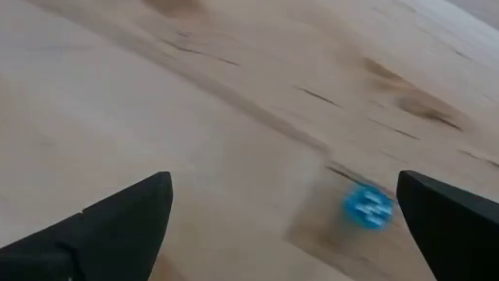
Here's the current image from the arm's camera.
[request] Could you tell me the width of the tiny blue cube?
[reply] 0.018 meters
